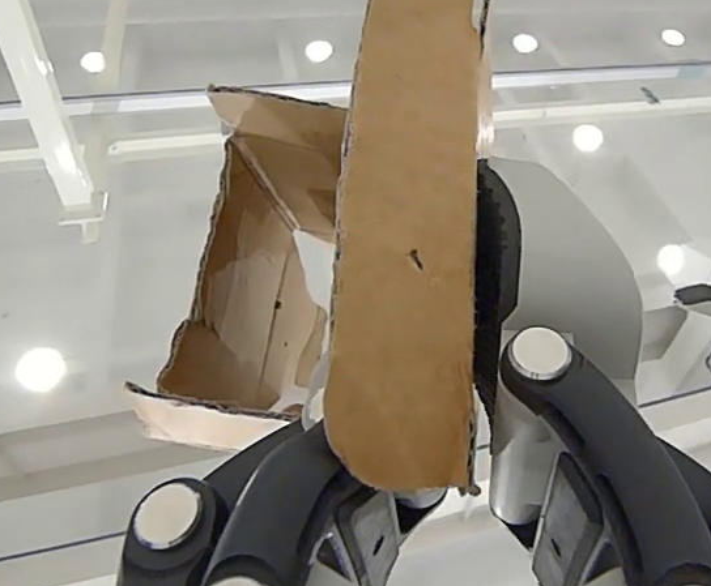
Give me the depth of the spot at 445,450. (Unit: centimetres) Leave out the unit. 8.6
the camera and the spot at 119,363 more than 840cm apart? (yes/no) No
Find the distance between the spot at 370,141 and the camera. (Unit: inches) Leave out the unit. 3.7
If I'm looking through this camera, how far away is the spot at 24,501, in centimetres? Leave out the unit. 374.1
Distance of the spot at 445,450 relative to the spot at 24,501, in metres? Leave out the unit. 4.135
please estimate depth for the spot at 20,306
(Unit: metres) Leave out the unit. 3.886
